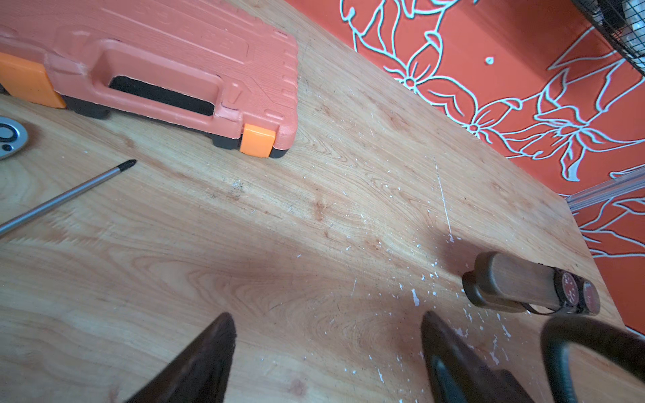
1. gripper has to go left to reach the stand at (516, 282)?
no
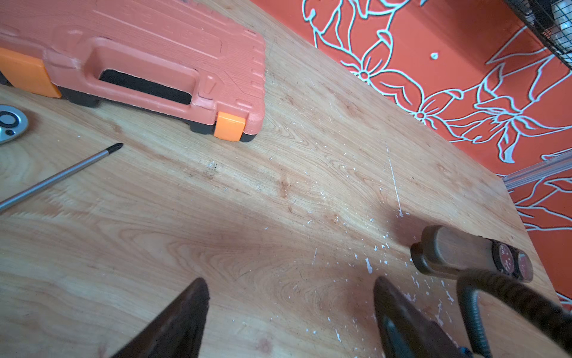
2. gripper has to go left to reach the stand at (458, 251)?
no
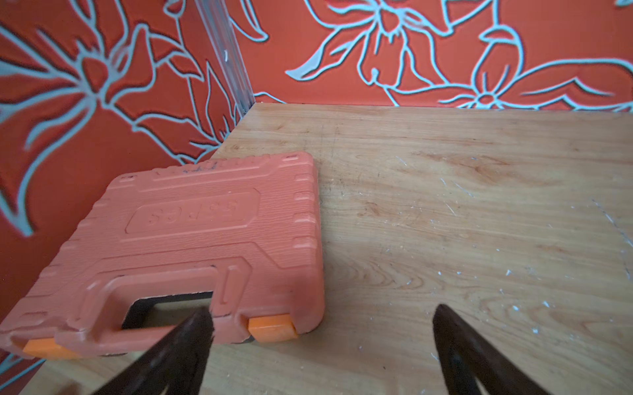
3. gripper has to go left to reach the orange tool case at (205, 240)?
yes
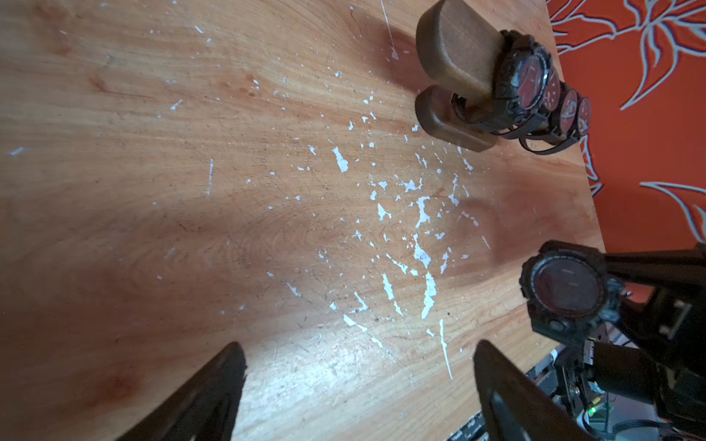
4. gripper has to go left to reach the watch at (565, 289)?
no
